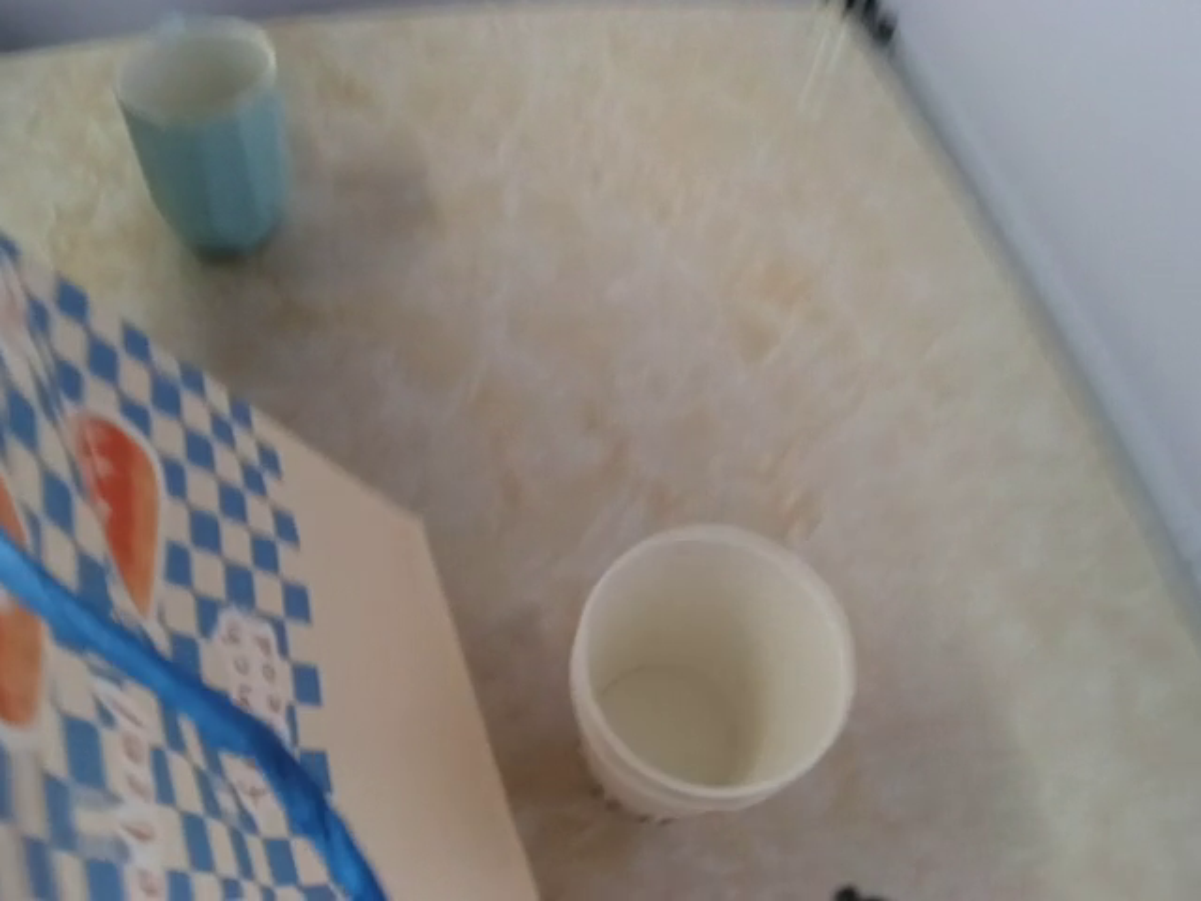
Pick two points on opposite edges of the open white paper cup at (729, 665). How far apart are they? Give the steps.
Physical size ≈ 9.1 cm
Edge pixels: (570, 686), (853, 650)
Size in the image = √((853 - 570)² + (686 - 650)²) = 285 px
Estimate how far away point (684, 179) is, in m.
0.592
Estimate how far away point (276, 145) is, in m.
0.476
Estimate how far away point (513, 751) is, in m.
0.393
